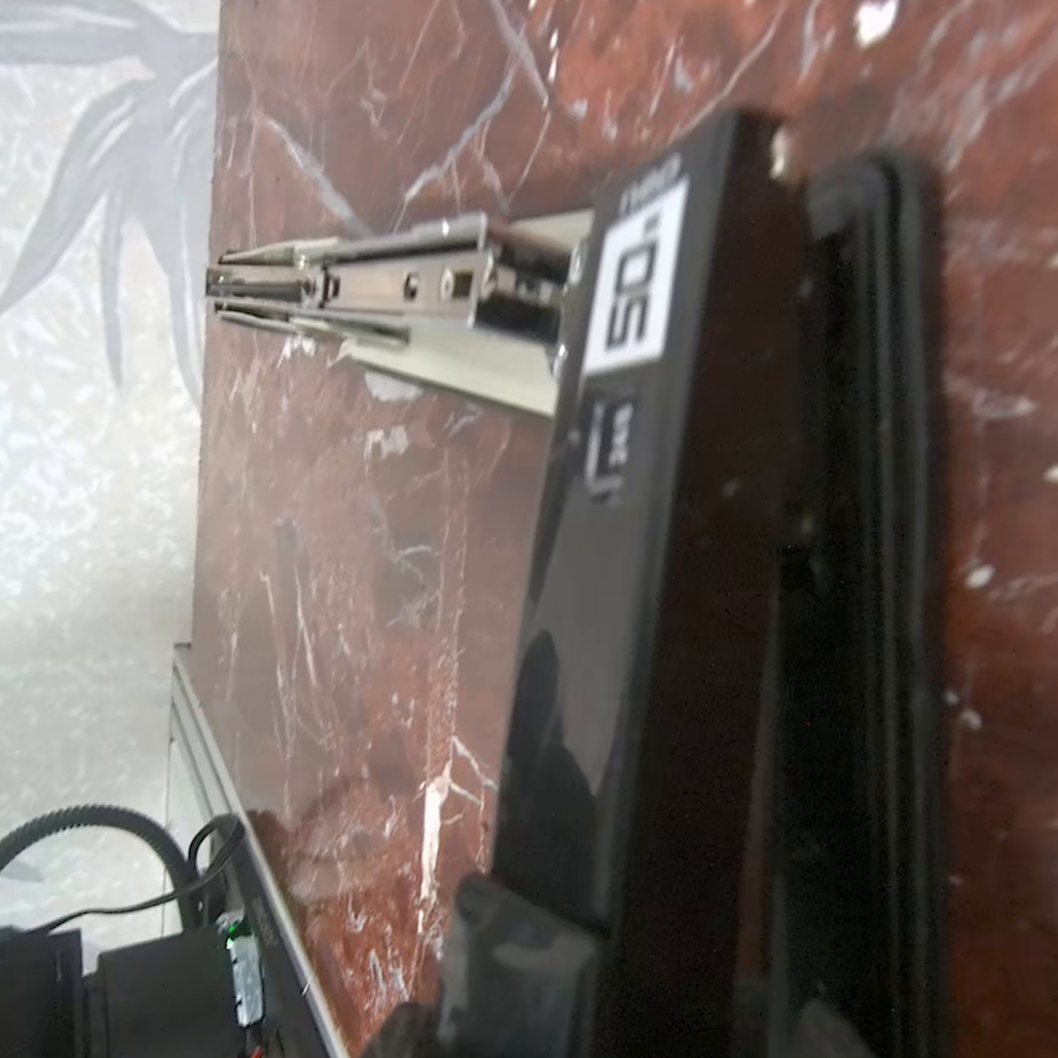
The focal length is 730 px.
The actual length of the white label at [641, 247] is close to 19 mm.
